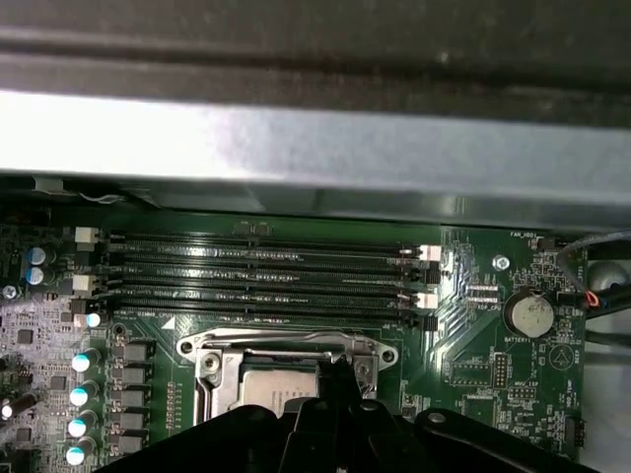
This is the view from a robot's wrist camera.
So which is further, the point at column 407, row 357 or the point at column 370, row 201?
The point at column 407, row 357.
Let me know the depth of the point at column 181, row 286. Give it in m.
0.181 m.
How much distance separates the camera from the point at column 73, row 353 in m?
0.180 m.
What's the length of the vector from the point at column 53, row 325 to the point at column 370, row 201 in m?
0.157 m.
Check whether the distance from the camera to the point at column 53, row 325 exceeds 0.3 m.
No.
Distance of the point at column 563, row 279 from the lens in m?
0.188 m.
